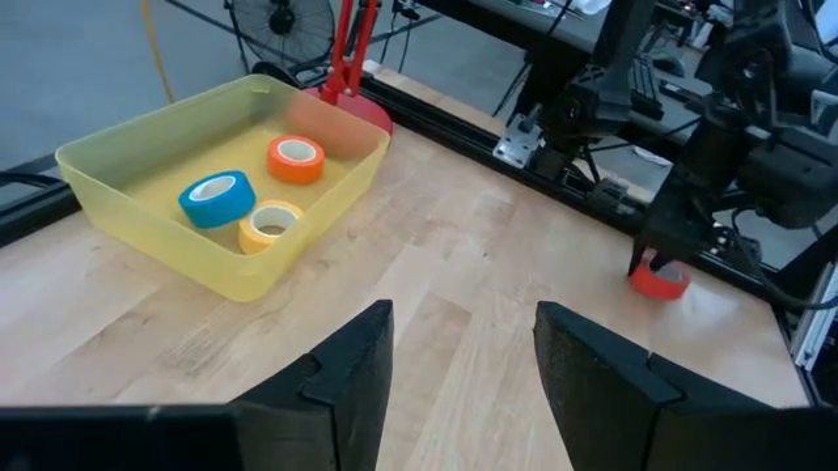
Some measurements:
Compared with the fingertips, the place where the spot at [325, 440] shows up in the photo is lower.
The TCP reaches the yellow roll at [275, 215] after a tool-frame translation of 15.2 cm to the left, 6.1 cm down and 29.4 cm forward.
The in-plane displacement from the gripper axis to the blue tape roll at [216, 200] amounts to 19.0 cm to the left and 3.8 cm down.
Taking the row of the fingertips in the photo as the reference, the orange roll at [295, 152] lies above it.
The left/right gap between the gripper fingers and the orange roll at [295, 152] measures 15.8 cm to the left.
